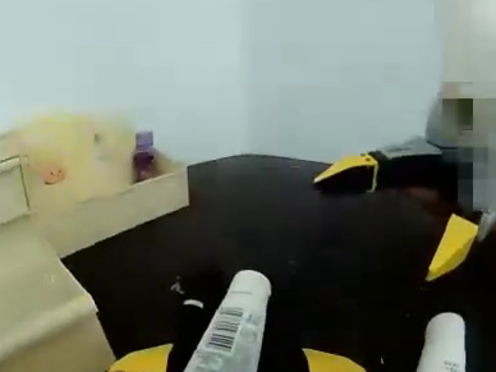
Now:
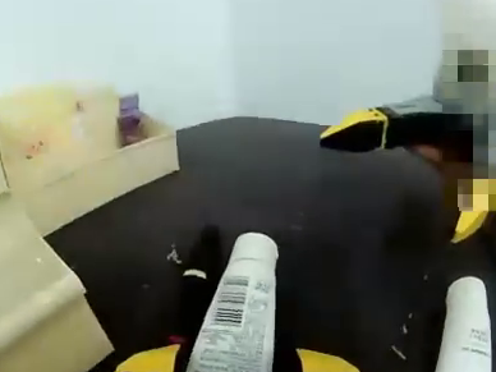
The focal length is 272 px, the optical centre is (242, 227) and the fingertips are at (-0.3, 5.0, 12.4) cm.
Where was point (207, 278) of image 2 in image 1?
[204, 308]
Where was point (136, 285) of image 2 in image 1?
[141, 309]
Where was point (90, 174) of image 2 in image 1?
[105, 204]
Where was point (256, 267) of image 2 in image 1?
[250, 301]
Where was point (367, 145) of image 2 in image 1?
[358, 188]
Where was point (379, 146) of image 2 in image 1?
[369, 189]
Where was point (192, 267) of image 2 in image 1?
[192, 298]
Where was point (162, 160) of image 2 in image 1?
[174, 195]
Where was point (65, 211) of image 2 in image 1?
[81, 237]
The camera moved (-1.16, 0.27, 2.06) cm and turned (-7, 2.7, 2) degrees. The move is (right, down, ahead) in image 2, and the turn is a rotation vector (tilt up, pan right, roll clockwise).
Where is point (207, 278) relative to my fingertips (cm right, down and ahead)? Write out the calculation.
In image 1: (204, 308)
Lens distortion: small
With the camera's turn undone = (204, 308) rotated by (7, -2.7, -2) degrees = (194, 275)
Disparity in x = 194 - 207 = -13 px
Pixels from centre = 194 - 242 = -48 px
Depth = (focal length × move right - pixels from centre × move ahead) / disparity = (272 × (-1.16) - (-48) × 2.06) / (-13) = (-315.52 - (-98.88)) / (-13) = -216.64 / (-13) = 16.7 cm
Right of the camera = (x - centre x) × depth / focal length = (207 - 242) × 16.7 / 272 = -2.1 cm
Down from the camera = (y - centre y) × depth / focal length = (278 - 227) × 16.7 / 272 = 3.1 cm
From the fingertips = (right, down, depth) - fingertips = (-2.1, 3.1, 16.7) - (-0.3, 5.0, 12.4) = (-1.8, -1.9, 4.3) cm
Between the fingers? no
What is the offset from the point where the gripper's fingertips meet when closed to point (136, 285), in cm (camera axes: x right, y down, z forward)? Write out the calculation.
In image 1: (141, 309)
Lens distortion: too large to triangulate
Depth by eye ≈ 16.9 cm
Right of the camera ≈ -7.1 cm
Down from the camera ≈ 3.9 cm
From the fingertips = (right, down, depth) - fingertips = (-7.1, 3.9, 16.9) - (-0.3, 5.0, 12.4) = (-6.8, -1.1, 4.5) cm
Between the fingers? no
